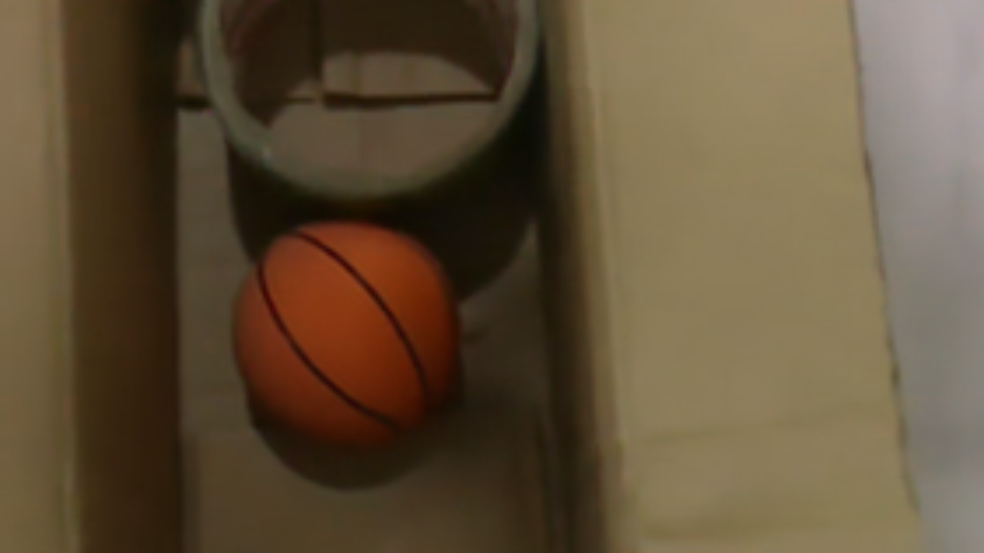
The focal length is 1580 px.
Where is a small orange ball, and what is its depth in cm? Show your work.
Pixel: (344, 309)
Opposite edges: (346, 225), (346, 446)
Size in pixels = 446 - 225 = 221 px
True size ~ 5.6 cm
Distance from the camera = focal length * true size / size in pixels = 1580 * 5.6 / 221 = 40.0 cm
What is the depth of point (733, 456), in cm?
29.1
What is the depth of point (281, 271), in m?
0.398
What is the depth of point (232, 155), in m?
0.455
